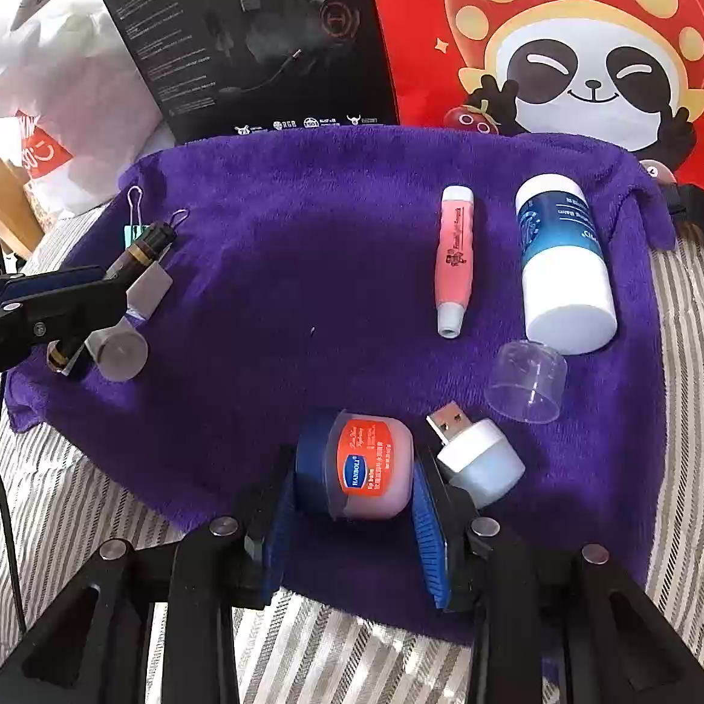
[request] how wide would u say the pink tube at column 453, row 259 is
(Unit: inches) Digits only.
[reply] 0.6
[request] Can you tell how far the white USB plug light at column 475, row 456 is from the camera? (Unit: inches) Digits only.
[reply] 4.1
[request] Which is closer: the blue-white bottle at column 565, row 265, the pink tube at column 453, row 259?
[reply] blue-white bottle
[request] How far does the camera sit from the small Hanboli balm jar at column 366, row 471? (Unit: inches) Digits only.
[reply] 4.1
